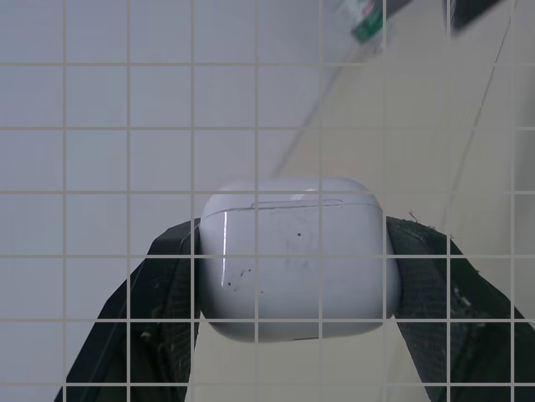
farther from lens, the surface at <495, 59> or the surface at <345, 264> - the surface at <495, 59>
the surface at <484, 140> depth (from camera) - 30cm
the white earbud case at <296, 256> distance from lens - 8cm
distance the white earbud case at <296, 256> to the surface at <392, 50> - 66cm
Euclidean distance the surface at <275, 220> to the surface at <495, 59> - 40cm
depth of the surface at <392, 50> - 62cm
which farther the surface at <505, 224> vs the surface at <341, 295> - the surface at <505, 224>
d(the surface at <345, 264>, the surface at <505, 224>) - 21cm
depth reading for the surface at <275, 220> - 9cm
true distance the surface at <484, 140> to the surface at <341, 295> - 30cm
